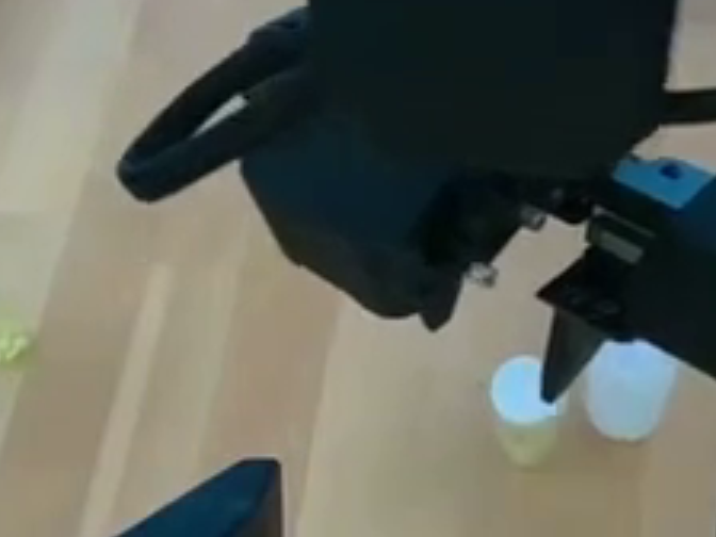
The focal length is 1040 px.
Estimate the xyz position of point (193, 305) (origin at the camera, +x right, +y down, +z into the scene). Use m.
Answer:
(-0.077, 0.018, 0.494)

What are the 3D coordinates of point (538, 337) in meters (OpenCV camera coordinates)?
(0.081, 0.031, 0.459)

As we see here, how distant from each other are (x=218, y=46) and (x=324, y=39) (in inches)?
15.95

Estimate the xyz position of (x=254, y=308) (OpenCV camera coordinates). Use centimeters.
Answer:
(-4.8, 1.9, 48.8)

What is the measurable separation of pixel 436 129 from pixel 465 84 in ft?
0.034

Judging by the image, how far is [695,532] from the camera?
406 millimetres

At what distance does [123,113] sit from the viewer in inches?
21.89

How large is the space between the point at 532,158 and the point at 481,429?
278mm

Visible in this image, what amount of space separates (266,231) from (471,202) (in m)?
0.283

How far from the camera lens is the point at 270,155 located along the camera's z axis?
0.794ft

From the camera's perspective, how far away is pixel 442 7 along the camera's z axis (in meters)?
0.168

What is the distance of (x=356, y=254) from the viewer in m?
0.234

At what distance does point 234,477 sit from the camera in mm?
100

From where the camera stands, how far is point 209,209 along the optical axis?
0.518m

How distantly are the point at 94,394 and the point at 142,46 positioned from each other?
8.00 inches

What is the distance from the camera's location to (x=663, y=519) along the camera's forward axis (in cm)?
41.1

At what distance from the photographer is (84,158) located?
0.545 meters
